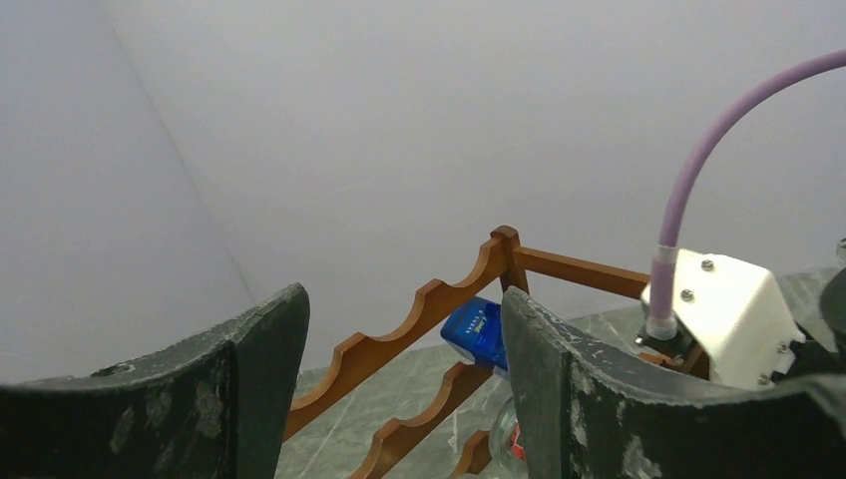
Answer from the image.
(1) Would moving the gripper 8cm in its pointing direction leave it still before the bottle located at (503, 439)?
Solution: Nope.
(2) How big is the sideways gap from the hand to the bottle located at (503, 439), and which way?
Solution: Probably 9.4cm right.
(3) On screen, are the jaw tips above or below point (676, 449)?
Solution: The jaw tips appear above point (676, 449) in the frame.
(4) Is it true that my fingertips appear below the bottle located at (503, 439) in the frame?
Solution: Nope.
